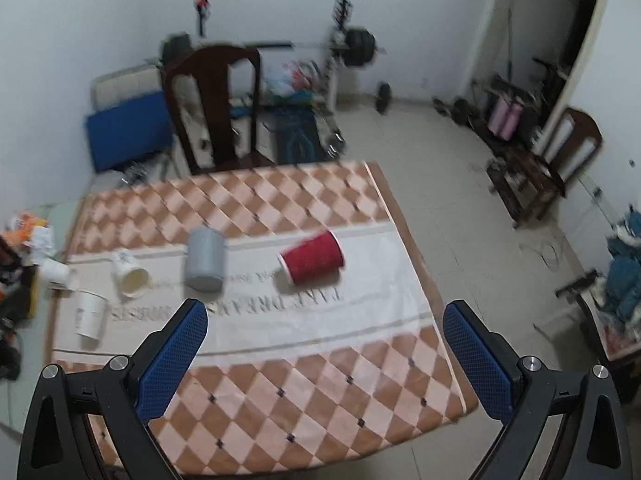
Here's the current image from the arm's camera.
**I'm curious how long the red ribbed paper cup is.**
110mm

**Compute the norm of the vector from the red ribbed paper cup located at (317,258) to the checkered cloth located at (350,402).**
270mm

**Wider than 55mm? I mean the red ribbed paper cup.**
yes

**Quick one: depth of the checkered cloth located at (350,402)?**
414mm

